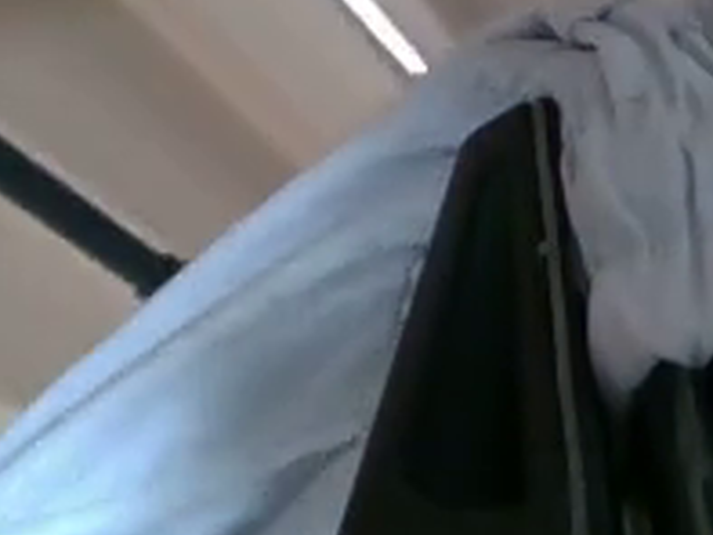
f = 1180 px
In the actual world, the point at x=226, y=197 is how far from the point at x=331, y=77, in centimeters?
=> 12.0 centimeters
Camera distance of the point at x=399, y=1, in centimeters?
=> 79.5 centimeters
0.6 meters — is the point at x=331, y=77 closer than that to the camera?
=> No
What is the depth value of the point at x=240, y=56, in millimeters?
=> 779 millimeters
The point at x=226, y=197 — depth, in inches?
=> 34.0 inches
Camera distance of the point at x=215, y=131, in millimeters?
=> 819 millimeters
